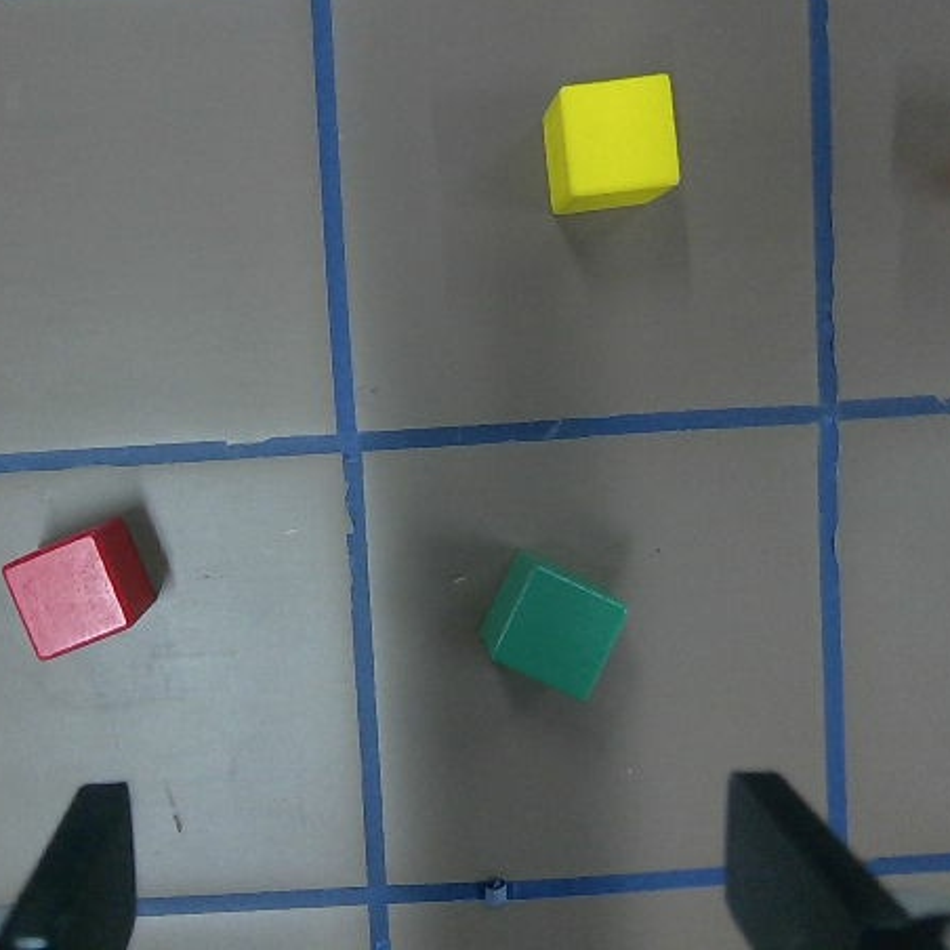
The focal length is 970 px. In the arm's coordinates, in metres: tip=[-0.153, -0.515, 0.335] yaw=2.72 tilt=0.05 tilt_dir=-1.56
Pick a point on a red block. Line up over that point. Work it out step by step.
Red block: pixel (80, 591)
Going straight down, the gripper lands at: (386, 523)
Gap right in the image ≈ -0.143 m
Gap up in the image ≈ -0.025 m
Image right, in the arm's axes = (cos(yaw), sin(yaw)) = (cos(2.72), sin(2.72)) = (-0.912, 0.409)
Image up, in the arm's axes = (-sin(yaw), cos(yaw)) = (-0.409, -0.912)
Move = gap right × image right + gap up × image up = -0.143 × (-0.912, 0.409) + (-0.025) × (-0.409, -0.912) = (0.141, -0.036) m
Goal = tip + move = (-0.153, -0.515) + (0.141, -0.036) = (-0.012, -0.551) m
Length of the move = √(0.141² + (-0.036)²) = 0.146 m
Already lined up (within 0.02 m)? 0.146 ≥ 0.02, so no
